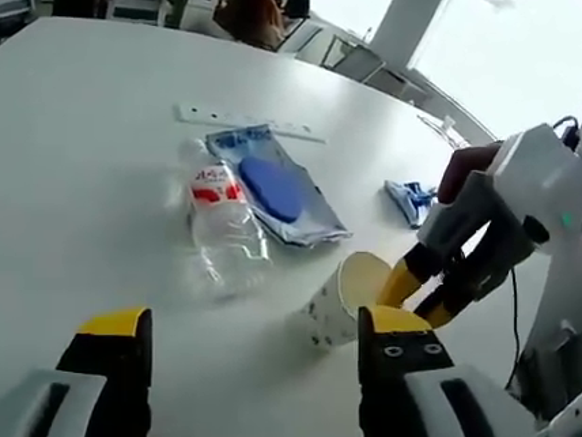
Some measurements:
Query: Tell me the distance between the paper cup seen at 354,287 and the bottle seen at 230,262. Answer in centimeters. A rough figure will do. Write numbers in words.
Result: eleven centimetres
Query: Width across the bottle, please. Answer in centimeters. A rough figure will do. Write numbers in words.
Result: six centimetres
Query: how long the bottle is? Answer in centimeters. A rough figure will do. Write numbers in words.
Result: thirteen centimetres
